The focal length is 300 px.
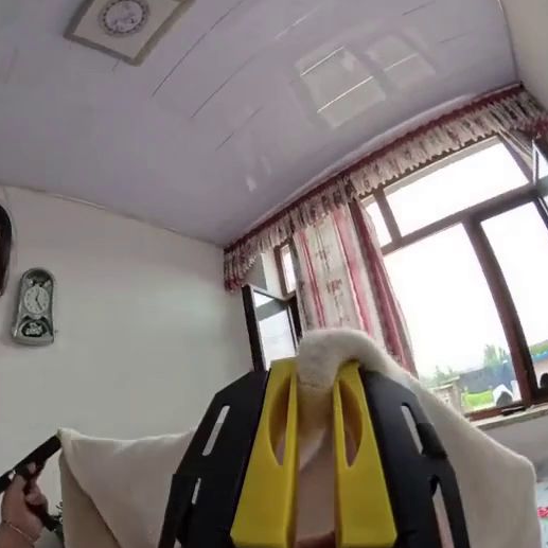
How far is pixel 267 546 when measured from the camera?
0.145ft

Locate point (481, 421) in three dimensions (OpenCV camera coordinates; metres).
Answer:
(1.344, 0.858, 1.442)

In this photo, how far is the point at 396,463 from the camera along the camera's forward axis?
0.197ft

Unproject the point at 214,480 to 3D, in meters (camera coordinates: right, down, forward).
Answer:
(-0.016, 0.050, 0.061)

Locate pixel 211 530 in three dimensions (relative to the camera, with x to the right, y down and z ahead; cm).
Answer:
(-1.6, 5.5, 4.8)

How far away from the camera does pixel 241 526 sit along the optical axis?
49 millimetres

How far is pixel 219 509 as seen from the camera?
53 millimetres

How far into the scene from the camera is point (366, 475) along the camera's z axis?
0.192 feet

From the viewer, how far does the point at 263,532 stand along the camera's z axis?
0.05 meters

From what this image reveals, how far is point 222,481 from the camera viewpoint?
61 millimetres

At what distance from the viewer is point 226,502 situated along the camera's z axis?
5.5 cm

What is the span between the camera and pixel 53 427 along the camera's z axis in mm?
1429
